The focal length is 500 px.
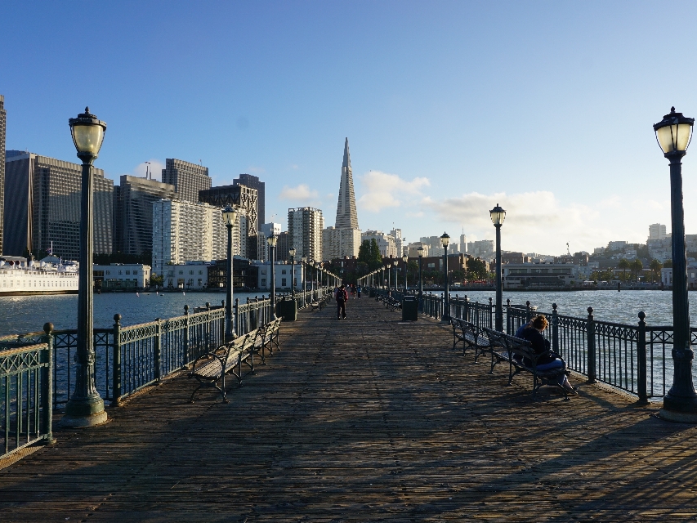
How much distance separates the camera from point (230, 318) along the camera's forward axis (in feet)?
47.0

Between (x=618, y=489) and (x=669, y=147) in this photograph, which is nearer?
(x=618, y=489)

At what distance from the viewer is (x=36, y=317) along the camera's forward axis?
72218 mm

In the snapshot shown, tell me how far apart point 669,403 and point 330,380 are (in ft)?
19.2

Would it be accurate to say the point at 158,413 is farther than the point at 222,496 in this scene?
Yes

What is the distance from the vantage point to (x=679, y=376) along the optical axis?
7.27 meters

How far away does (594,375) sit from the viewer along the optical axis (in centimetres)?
1002

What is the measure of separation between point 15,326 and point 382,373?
60410mm

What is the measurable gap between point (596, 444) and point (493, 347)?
5430 mm

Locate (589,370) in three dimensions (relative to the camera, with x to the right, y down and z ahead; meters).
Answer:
(4.85, 2.20, 10.05)

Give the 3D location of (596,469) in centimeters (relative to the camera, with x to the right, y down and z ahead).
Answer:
(266, 224, 536)

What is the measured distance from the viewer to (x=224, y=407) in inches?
318

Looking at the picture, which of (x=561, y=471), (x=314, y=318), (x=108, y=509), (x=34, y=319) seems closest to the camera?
(x=108, y=509)

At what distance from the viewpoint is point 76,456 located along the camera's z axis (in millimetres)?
5837

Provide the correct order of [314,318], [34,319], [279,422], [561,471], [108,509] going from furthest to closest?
[34,319] → [314,318] → [279,422] → [561,471] → [108,509]

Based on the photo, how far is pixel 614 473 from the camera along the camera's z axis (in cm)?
523

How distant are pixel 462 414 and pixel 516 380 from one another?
10.6 ft

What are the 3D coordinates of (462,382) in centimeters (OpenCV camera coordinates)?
(229, 244, 1007)

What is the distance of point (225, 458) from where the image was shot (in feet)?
18.6

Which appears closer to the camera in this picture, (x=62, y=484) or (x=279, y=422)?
(x=62, y=484)

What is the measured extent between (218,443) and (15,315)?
84.3 meters

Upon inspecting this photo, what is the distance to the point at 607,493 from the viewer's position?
4762 millimetres

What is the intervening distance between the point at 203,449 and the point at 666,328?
750cm
